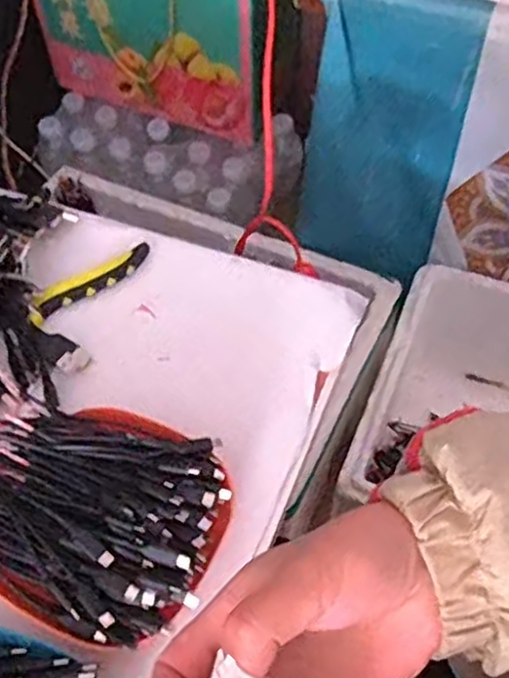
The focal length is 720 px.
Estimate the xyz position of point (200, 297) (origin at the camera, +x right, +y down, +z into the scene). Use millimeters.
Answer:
(-41, -29, 550)

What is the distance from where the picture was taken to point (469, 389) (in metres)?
1.057

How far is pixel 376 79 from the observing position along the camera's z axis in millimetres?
796

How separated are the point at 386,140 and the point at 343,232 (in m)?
0.140

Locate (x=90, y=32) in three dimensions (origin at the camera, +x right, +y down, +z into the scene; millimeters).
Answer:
(-219, -398, 1027)

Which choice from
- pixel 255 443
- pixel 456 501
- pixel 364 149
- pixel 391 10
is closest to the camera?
pixel 456 501

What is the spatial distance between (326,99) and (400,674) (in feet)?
2.242

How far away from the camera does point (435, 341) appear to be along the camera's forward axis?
3.359 ft

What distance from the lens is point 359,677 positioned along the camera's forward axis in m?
0.280

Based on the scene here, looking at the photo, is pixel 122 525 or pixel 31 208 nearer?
pixel 122 525

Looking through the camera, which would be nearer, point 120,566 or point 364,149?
point 120,566

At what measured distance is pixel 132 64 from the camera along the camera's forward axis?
3.387ft

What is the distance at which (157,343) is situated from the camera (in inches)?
20.73

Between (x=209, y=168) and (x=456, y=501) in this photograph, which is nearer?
(x=456, y=501)

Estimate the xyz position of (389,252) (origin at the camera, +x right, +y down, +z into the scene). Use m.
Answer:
(0.175, -0.108, 0.964)

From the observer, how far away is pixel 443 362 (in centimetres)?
105.1

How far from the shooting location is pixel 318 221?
961 mm

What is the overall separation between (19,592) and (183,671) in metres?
0.153

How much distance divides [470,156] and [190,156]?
0.387 m

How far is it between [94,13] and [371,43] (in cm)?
41.8

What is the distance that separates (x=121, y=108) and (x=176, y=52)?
0.147 meters

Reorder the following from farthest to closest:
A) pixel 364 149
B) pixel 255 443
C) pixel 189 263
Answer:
pixel 364 149
pixel 189 263
pixel 255 443

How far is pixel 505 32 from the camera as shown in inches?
27.25
